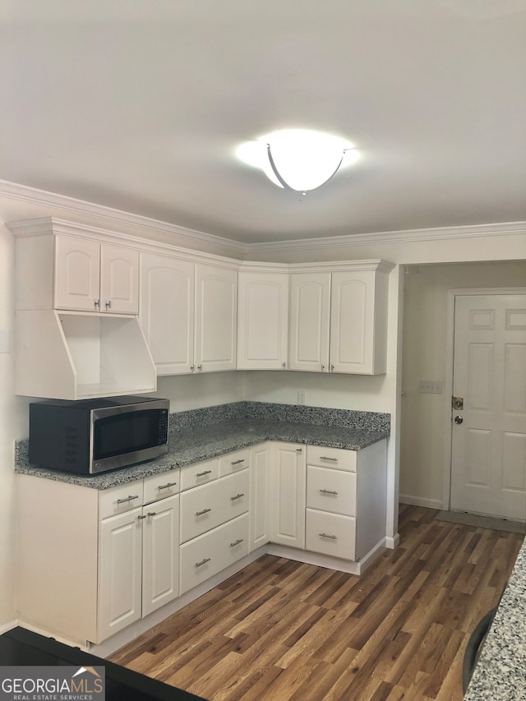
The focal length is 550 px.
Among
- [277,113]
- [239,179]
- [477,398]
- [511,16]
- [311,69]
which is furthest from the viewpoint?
[477,398]

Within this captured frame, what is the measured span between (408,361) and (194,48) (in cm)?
436

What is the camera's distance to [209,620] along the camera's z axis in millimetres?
3197

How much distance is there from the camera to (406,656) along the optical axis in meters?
2.87

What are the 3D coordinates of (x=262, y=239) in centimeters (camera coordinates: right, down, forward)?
(0, -94, 468)

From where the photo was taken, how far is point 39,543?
2.97 meters

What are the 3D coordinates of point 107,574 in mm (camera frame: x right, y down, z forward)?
(-779, 1119, 2770)

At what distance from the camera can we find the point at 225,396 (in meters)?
4.80

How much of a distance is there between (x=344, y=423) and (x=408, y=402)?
48.4 inches

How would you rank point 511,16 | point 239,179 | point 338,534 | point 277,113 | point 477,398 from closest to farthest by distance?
point 511,16 → point 277,113 → point 239,179 → point 338,534 → point 477,398

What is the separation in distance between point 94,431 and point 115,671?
1925mm

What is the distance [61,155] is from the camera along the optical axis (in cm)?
249

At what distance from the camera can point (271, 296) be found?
4414 millimetres

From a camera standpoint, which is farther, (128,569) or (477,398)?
(477,398)

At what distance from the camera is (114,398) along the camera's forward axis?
330 centimetres

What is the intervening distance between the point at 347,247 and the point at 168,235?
4.72ft

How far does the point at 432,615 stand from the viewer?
329cm

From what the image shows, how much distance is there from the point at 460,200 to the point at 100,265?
6.83 ft

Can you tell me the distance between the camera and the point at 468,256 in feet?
13.2

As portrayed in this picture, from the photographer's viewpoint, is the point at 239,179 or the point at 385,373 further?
the point at 385,373

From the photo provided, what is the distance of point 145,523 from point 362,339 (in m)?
2.05

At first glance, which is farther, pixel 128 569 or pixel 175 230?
pixel 175 230

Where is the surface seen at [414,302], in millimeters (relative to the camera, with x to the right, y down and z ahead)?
(1475, -464, 5383)
